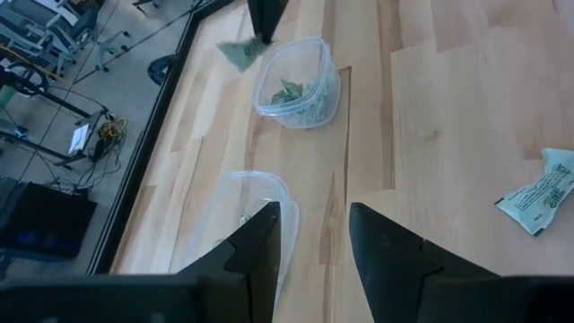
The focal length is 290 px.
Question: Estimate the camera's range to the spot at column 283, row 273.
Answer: From the viewpoint of this photo, the spot at column 283, row 273 is 0.262 meters away.

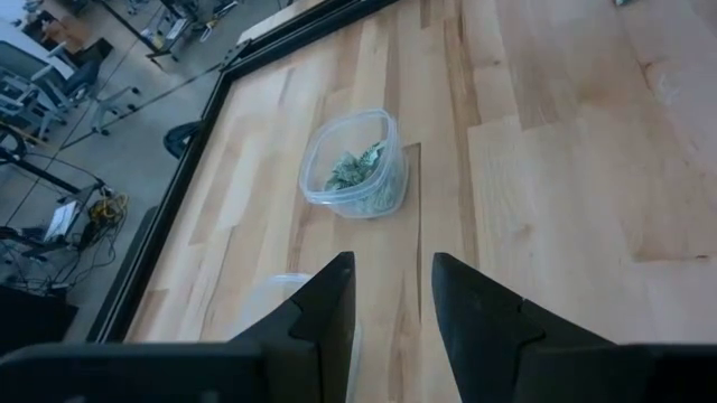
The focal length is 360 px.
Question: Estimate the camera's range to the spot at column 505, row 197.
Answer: From the viewpoint of this photo, the spot at column 505, row 197 is 0.268 meters away.

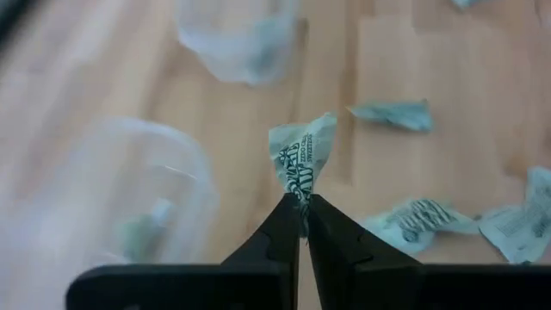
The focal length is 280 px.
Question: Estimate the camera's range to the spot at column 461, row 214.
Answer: From the viewpoint of this photo, the spot at column 461, row 214 is 0.159 meters away.

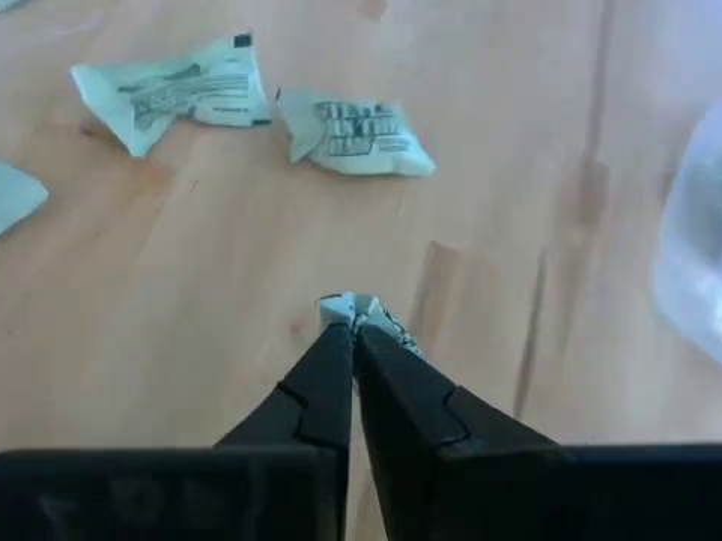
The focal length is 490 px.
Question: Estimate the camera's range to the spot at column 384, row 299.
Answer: From the viewpoint of this photo, the spot at column 384, row 299 is 0.163 meters away.

